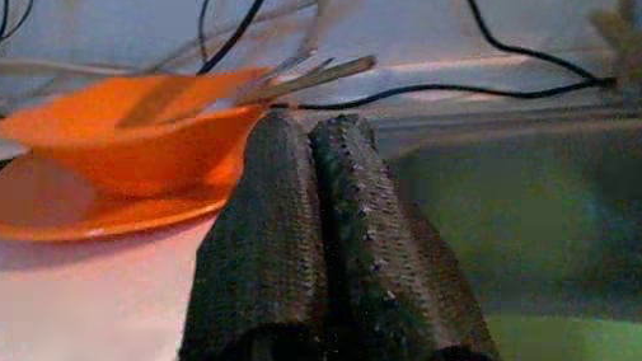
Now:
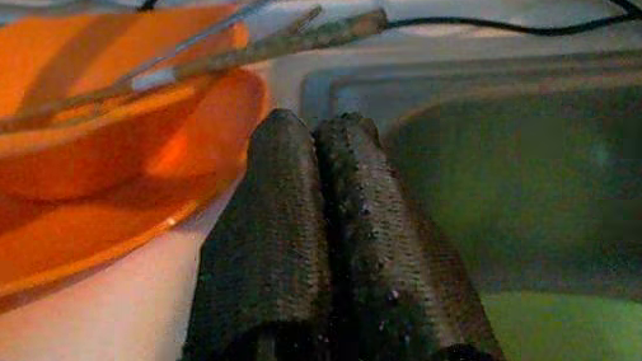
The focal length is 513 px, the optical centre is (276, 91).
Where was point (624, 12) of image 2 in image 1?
[582, 79]
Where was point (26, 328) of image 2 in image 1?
[126, 263]
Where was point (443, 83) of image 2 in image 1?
[433, 130]
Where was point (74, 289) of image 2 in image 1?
[156, 244]
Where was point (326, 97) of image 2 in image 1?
hidden
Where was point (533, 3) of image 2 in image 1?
[508, 73]
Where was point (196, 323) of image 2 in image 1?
on the gripper
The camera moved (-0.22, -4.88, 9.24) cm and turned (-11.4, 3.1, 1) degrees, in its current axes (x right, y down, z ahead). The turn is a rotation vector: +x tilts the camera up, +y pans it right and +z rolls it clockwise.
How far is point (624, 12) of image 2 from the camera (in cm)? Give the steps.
Same point in image 1: (582, 79)
Lens distortion: small
Corrected for the turn = (582, 79) rotated by (11.4, -3.1, -1) degrees = (551, -28)
Disparity in x = 551 - 624 = -73 px
Pixels from centre = 551 - 276 = 275 px
Depth = (focal length * move right - pixels from centre * move ahead) / disparity = (513 * (-0.22) - 275 * 9.24) / (-73) = (-112.86 - 2541) / (-73) = -2653.86 / (-73) = 36.4 cm
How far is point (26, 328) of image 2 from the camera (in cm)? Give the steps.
Same point in image 1: (126, 263)
Lens distortion: small
Corrected for the turn = (126, 263) rotated by (11.4, -3.1, -1) degrees = (105, 160)
Disparity in y = 160 - 328 = -168 px
Pixels from centre = 160 - 91 = 69 px
Depth = (focal length * move down - pixels from centre * move ahead) / disparity = (513 * (-4.88) - 69 * 9.24) / (-168) = (-2503.44 - 637.56) / (-168) = -3141 / (-168) = 18.7 cm
